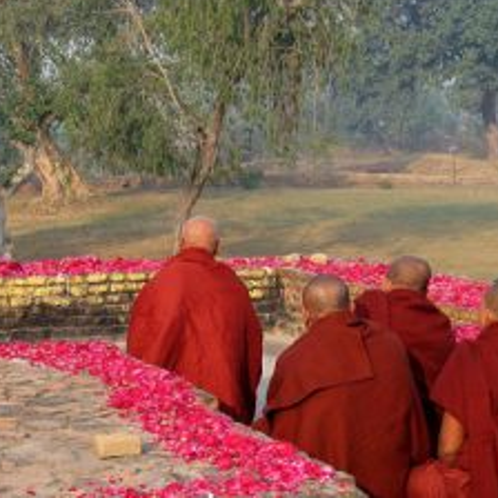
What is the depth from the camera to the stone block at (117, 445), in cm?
620.7
